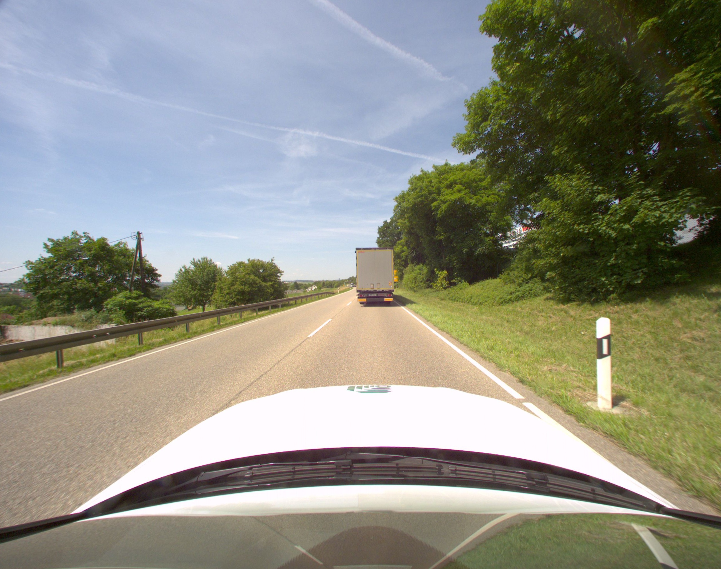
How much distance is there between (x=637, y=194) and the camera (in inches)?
352

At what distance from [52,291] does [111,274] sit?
4168mm

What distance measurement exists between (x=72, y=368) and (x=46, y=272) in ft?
82.8

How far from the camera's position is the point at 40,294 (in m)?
22.9

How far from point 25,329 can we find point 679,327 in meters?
36.6

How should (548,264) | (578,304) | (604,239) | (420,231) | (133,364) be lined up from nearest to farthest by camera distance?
(133,364) → (604,239) → (578,304) → (548,264) → (420,231)

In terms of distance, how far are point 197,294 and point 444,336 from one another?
36.6m

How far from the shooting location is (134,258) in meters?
25.4

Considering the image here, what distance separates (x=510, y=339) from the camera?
271 inches

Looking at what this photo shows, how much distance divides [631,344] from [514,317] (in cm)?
510

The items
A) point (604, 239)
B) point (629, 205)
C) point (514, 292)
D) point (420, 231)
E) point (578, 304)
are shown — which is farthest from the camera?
point (420, 231)

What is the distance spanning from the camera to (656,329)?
719 centimetres

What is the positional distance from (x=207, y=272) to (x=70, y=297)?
14.1 m

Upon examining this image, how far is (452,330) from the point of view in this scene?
26.8 ft

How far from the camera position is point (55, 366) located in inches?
249

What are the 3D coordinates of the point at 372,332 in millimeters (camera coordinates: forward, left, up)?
(8479, -224, -1550)

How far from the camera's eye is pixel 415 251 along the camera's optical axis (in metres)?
45.9

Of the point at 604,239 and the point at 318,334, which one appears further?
the point at 604,239

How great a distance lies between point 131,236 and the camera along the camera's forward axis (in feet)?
83.2

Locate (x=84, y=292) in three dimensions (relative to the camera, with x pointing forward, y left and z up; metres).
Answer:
(22.74, 23.72, -0.76)

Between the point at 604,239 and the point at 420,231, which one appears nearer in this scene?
the point at 604,239

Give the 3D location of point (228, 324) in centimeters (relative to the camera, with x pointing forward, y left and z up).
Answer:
(1176, 596, -181)

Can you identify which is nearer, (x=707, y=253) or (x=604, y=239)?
(x=604, y=239)
